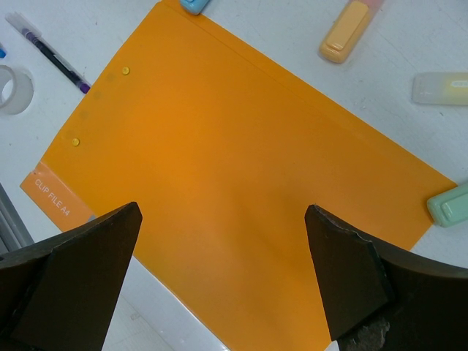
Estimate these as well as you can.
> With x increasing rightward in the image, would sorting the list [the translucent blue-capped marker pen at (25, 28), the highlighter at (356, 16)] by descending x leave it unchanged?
No.
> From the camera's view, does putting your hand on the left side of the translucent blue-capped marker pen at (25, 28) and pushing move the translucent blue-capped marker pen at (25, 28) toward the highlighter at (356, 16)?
Yes.
